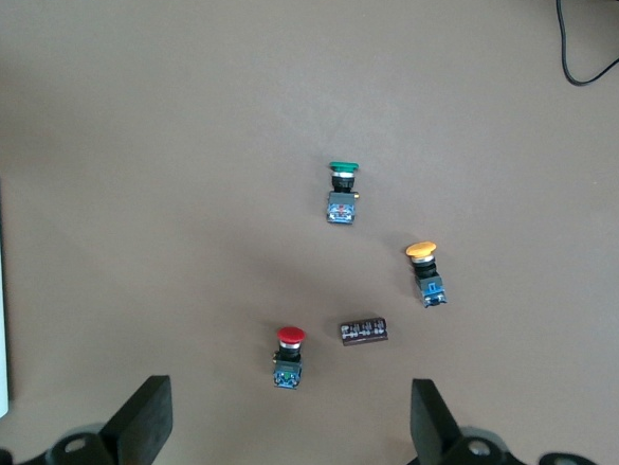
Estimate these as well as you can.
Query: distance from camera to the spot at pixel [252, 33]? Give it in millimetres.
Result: Approx. 536 mm.
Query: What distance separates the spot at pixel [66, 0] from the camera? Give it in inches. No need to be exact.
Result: Approx. 22 in.
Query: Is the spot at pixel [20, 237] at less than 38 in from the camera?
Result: Yes.
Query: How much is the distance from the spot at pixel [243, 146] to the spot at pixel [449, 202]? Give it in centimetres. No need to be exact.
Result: Approx. 28 cm.
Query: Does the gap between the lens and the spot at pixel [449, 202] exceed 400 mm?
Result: Yes.
